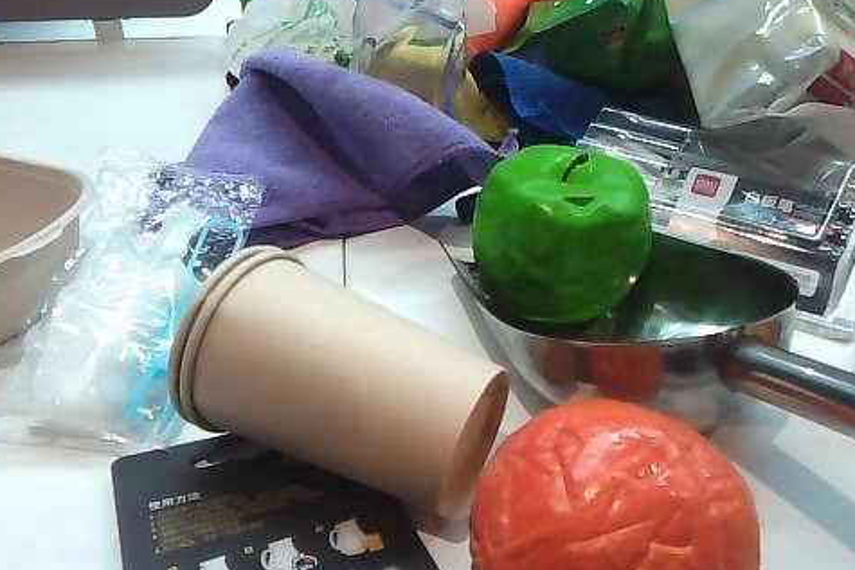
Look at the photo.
Measured across, the green toy apple comes to 7.6 cm.
The longest visible dimension of the paper cup is 11.2 cm.
The paper cup has a width of 5.8 cm.
